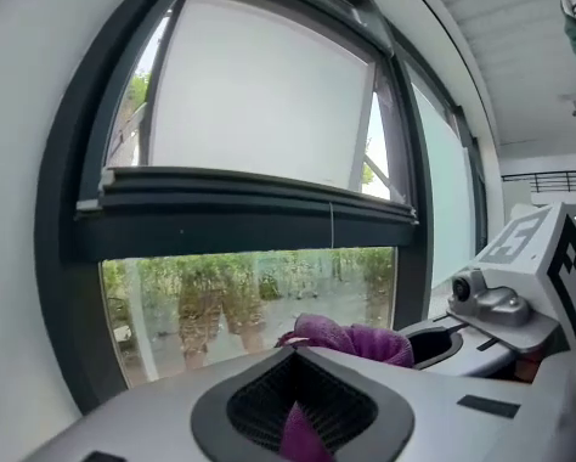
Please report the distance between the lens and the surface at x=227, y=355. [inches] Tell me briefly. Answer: From the viewpoint of this photo, the surface at x=227, y=355 is 14.4 inches away.
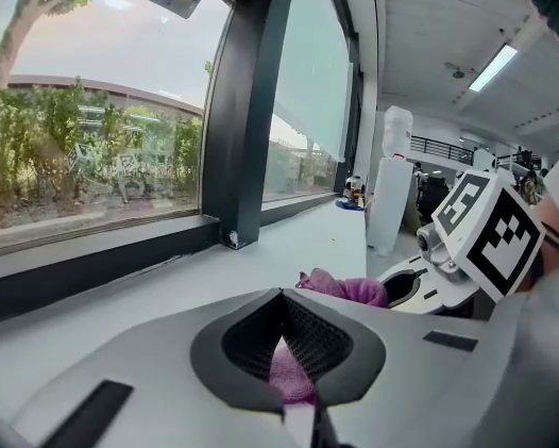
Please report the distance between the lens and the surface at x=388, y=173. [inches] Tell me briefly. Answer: From the viewpoint of this photo, the surface at x=388, y=173 is 47.3 inches away.
